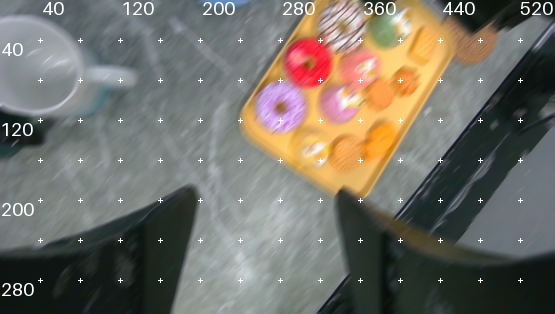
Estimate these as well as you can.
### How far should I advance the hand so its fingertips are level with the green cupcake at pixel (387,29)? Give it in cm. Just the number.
30.3

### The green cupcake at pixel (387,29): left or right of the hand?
right

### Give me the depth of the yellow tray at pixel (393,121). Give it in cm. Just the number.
42.9

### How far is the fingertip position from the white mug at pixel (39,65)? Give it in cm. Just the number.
32.2

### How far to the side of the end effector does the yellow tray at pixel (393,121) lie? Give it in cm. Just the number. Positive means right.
18.2

